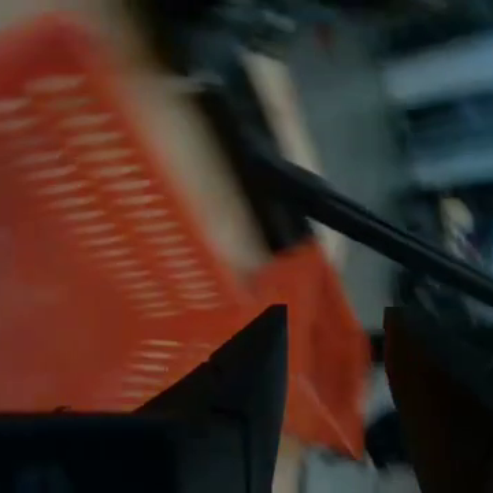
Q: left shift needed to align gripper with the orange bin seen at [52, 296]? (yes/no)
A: Yes.
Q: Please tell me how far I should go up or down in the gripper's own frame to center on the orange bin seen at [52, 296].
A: 0.024 m down.
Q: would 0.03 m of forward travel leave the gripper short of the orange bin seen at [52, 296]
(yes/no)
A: Yes.
